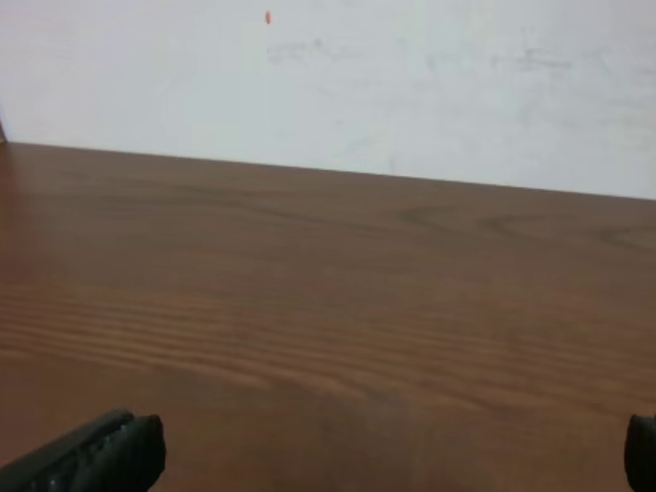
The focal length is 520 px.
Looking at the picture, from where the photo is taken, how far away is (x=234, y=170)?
637mm

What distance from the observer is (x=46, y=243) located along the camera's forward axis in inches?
19.42

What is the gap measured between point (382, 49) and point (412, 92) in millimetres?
55

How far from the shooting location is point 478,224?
0.514 m

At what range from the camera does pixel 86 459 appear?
0.271ft

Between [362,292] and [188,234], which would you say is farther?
[188,234]

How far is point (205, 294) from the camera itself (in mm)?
423

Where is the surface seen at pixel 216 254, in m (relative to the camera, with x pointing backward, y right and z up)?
(-0.473, -0.096, -0.008)

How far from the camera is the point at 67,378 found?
0.346 meters

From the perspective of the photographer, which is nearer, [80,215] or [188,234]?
[188,234]

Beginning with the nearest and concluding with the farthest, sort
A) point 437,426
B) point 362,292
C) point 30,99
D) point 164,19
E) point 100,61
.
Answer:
point 437,426 < point 362,292 < point 164,19 < point 100,61 < point 30,99

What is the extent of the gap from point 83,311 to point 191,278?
0.080m

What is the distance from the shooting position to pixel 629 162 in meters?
0.549

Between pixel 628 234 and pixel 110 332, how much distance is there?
0.478m

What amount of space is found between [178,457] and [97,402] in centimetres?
7.1

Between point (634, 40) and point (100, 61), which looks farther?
point (100, 61)

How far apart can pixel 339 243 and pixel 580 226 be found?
0.835 feet

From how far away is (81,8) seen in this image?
60.9 cm

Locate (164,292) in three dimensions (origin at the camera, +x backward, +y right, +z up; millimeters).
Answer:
(-424, -126, -37)

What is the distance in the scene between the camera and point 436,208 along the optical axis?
0.547 metres

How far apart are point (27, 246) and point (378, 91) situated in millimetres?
373

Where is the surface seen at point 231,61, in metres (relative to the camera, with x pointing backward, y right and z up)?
(-0.598, -0.105, 0.206)

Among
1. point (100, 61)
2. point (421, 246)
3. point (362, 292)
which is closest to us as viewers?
point (362, 292)
